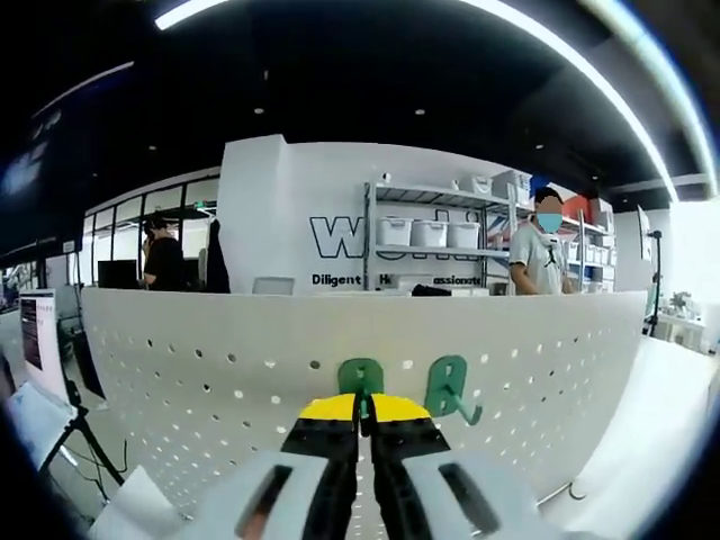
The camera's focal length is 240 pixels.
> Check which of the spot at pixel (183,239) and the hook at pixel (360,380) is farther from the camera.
Probably the spot at pixel (183,239).
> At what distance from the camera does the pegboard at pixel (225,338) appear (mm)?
Its depth is about 120mm.
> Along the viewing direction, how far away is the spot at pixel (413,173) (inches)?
102.5in, roughly.
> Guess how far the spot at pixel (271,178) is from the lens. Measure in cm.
The depth is 233.0cm.
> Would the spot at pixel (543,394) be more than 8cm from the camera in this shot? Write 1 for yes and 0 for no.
1
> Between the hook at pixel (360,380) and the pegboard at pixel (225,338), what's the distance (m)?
Just about 0.082m.
